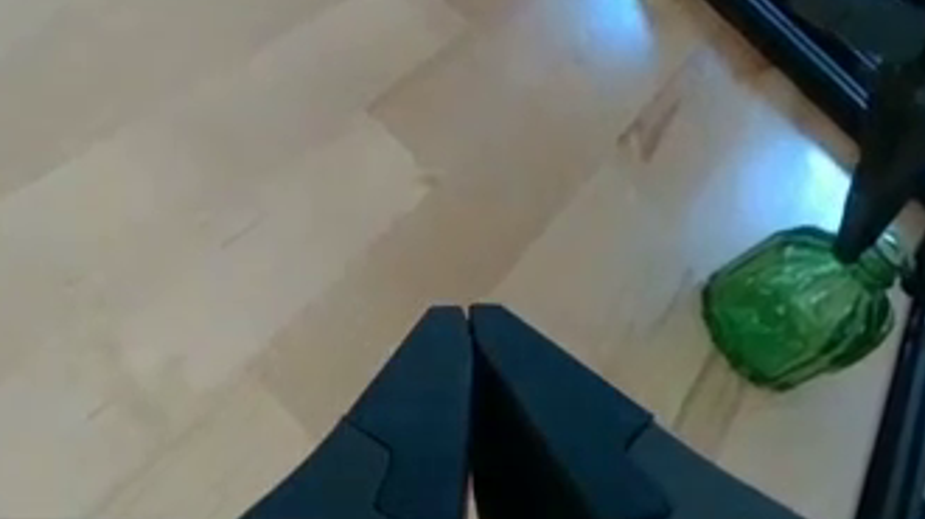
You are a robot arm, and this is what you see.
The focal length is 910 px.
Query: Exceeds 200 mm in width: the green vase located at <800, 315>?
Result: No
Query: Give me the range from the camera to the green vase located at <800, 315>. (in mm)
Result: 394 mm
